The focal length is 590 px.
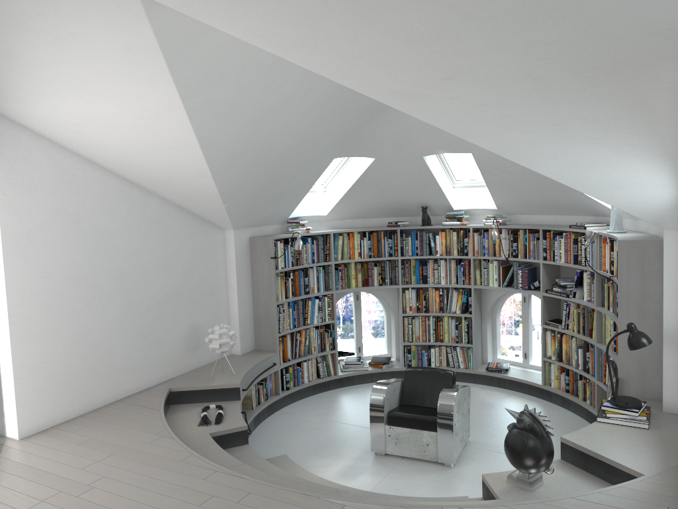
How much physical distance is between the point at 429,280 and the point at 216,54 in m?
4.94

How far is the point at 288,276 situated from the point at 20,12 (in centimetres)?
452

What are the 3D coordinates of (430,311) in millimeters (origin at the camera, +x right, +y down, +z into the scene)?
(1205, 982, 7768)

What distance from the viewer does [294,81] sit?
441 cm

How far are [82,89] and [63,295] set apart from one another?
77.4 inches

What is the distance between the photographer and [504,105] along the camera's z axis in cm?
324

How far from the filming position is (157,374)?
5.95m

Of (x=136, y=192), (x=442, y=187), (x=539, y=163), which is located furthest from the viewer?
(x=442, y=187)

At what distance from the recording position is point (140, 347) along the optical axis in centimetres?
576

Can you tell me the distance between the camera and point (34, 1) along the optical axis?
3019 mm

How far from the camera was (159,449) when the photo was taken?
4.41 meters

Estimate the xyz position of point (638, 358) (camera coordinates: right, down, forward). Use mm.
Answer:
(2566, 1038, 5026)

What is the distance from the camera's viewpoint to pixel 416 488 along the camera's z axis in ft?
16.5

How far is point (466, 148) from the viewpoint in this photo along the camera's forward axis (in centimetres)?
642

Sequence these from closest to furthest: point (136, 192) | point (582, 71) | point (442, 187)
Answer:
point (582, 71) < point (136, 192) < point (442, 187)

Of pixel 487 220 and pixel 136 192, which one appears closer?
pixel 136 192

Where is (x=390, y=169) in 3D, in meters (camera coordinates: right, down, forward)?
(0.62, -0.80, 7.01)

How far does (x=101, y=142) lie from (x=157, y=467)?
2.56 metres

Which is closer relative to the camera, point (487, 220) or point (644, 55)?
point (644, 55)

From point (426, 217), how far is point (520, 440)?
13.5 ft

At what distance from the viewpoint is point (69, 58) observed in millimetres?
3534

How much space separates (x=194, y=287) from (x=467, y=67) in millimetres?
4323

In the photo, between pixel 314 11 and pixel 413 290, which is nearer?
pixel 314 11
